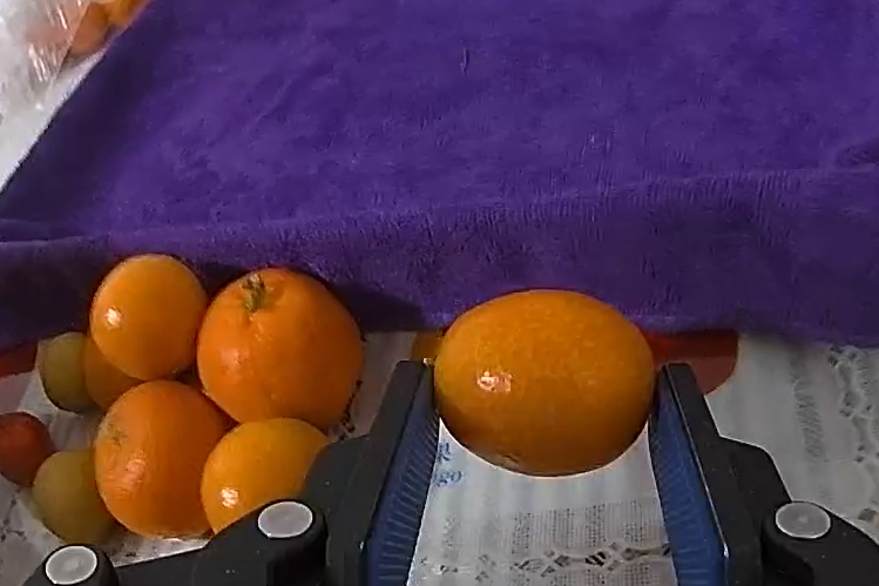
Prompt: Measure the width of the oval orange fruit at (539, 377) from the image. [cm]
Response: 3.5 centimeters

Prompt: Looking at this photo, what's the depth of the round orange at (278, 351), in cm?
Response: 15.6 centimeters

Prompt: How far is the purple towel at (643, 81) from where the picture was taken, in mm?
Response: 230 millimeters

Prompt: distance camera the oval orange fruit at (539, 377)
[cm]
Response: 10.7 centimeters

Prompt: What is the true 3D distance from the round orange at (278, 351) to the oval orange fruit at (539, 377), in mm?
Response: 78 millimeters

